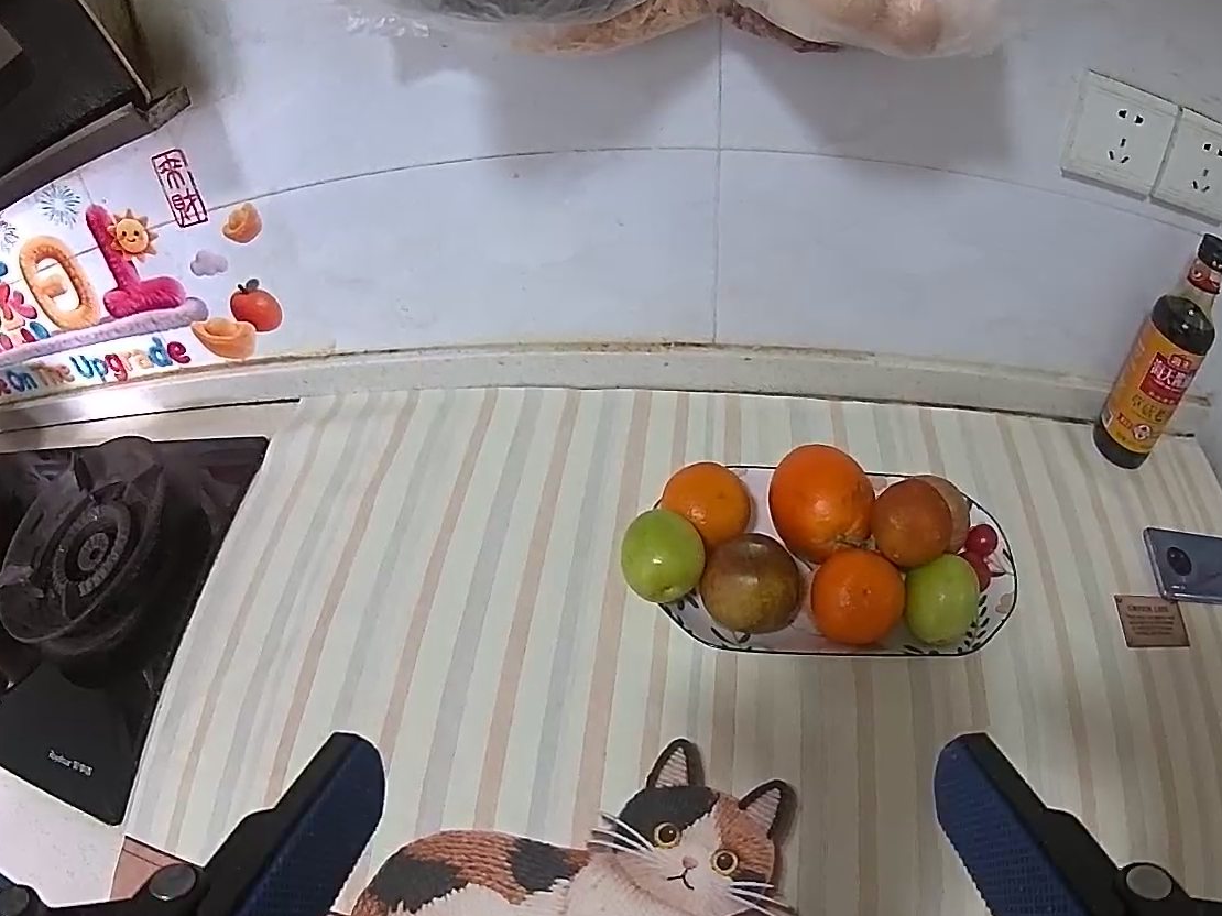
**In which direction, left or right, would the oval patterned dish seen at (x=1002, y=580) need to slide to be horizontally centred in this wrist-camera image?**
left

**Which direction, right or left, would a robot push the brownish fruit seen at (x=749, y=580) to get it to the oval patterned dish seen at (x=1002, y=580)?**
right

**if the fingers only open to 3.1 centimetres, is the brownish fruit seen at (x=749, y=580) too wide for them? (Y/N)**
Y

